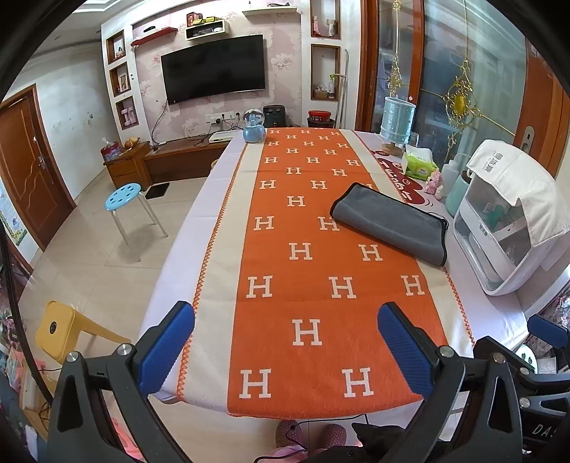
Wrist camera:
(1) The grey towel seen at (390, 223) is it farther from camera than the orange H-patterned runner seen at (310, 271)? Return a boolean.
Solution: true
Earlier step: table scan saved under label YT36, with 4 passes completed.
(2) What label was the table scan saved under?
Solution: The table scan was saved under label YT36.
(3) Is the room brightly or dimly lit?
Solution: The room is brightly lit.
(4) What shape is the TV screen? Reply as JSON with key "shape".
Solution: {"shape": "rectangle"}
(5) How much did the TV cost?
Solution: I can't tell the TV's price from a photo.
